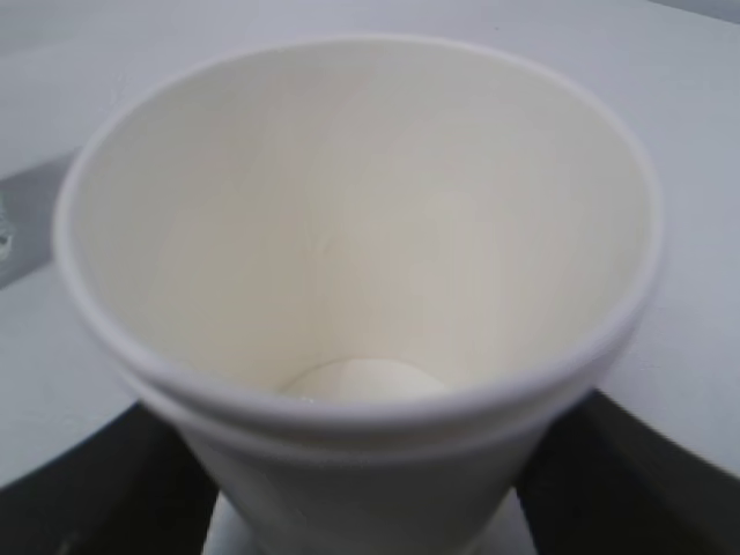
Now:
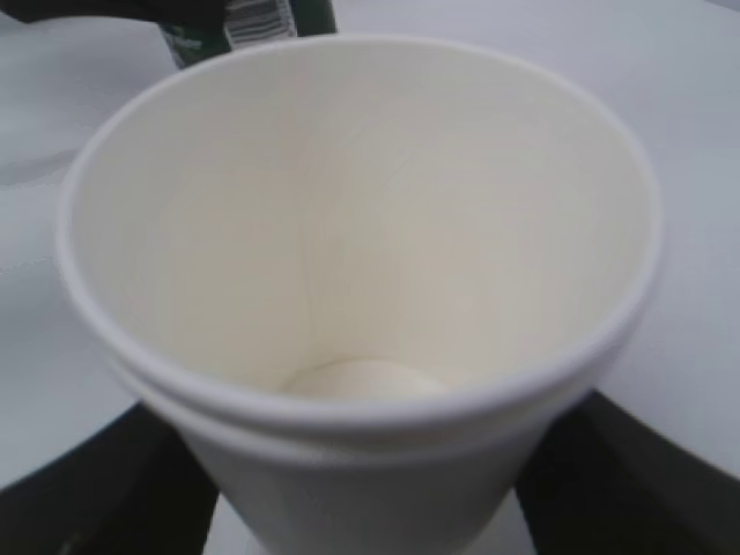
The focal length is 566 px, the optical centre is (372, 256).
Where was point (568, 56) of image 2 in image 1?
[333, 15]
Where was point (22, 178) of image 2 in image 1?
out of view
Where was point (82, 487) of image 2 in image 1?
on the gripper
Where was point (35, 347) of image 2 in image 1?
out of view
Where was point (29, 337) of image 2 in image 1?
out of view
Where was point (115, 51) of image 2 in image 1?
out of view
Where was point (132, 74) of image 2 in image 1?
out of view
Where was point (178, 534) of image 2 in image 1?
on the gripper
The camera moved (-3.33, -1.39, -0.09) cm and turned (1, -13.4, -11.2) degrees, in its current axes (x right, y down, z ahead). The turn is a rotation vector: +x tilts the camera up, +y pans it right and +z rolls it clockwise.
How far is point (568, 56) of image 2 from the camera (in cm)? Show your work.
Same point in image 1: (333, 15)
Lens distortion: small
With the camera's turn undone = (333, 15) rotated by (-1, 13.4, 11.2) degrees = (513, 32)
Shift in x = 513 - 568 = -55 px
Pixels from centre = 513 - 372 = 141 px
Depth = (focal length * move right - pixels from centre * move ahead) / shift = (566 * (-3.33) - 141 * (-0.09)) / (-55) = (-1884.78 - (-12.69)) / (-55) = -1872.09 / (-55) = 34.0 cm
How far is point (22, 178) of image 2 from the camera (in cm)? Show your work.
Same point in image 1: out of view, so can't triangulate
Depth ≈ 26.3 cm
